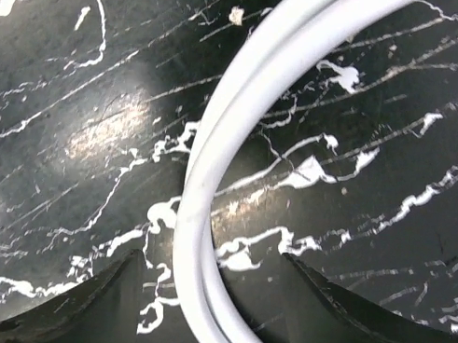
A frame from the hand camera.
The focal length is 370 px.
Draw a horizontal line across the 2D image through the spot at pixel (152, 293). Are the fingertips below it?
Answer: no
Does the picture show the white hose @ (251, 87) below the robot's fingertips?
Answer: no
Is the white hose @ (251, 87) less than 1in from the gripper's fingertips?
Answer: no
